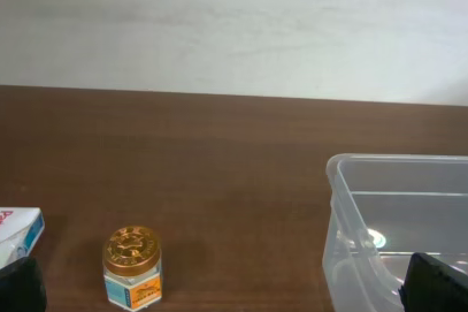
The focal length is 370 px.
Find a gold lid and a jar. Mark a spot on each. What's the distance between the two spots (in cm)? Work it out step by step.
Gold lid: at (132, 244), depth ≈ 26.2 cm
Jar: at (132, 268), depth ≈ 25.1 cm
Difference in the image plane ≈ 1.3 cm
Depth difference = 26.2 - 25.1 = 1.1 cm
Distance = √(difference in the image plane² + depth difference²) = √(1.3² + 1.1²) = 1.7 cm
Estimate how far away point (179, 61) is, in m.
0.608
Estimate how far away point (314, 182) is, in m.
0.422
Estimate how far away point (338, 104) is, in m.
0.618
